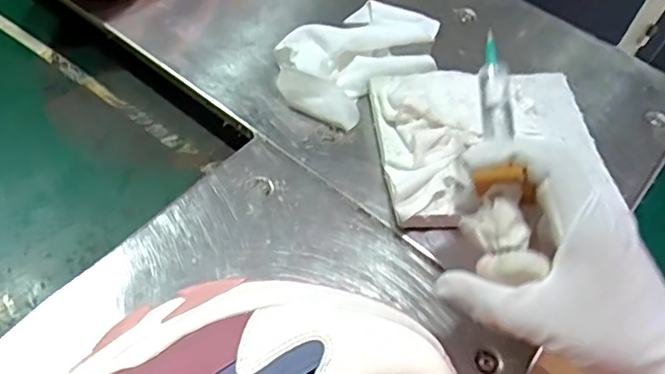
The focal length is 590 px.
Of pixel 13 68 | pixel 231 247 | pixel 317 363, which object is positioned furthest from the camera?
pixel 13 68

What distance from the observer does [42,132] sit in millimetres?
447

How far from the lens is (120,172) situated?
43.4 cm

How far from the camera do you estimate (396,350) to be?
24.8 centimetres

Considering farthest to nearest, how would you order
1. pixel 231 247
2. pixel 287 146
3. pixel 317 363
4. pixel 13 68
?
pixel 13 68, pixel 287 146, pixel 231 247, pixel 317 363

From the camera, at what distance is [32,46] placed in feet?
1.655

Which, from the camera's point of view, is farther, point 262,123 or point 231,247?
point 262,123

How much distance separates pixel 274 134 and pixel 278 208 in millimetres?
68

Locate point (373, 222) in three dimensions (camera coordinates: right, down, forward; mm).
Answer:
(27, 23, 393)

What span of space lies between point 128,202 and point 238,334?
22.5 cm

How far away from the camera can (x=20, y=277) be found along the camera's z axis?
376 mm

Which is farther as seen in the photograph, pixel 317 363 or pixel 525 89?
pixel 525 89

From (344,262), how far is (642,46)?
56.64 inches

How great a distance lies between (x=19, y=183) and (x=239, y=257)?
7.25 inches

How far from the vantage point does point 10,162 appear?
426 millimetres

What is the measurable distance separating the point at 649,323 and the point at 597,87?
26.4 centimetres

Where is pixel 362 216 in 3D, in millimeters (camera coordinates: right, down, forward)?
(20, 20, 395)

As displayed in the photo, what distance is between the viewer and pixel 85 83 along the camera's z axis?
0.487 meters

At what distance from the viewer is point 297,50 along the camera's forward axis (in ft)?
1.488

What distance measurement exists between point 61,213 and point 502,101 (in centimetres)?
30.2

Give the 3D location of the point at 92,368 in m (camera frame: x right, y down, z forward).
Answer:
(-0.095, 0.072, 0.227)

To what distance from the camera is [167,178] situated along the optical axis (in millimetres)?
436

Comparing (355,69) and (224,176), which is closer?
(224,176)
